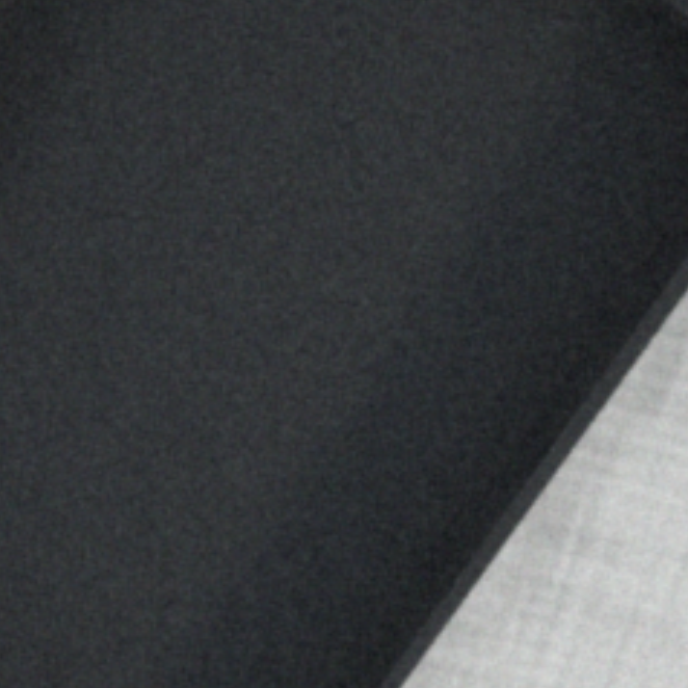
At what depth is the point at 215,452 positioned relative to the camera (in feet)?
0.837

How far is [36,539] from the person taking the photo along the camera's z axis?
0.258 meters

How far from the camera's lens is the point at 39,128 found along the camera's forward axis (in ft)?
0.793

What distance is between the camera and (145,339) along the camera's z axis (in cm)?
25.0

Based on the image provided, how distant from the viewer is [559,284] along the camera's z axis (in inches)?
9.82

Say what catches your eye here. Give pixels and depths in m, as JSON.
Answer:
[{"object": "tray", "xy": [218, 276], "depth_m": 0.248}]

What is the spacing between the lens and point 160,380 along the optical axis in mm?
252

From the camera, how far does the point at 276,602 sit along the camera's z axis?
0.861 ft
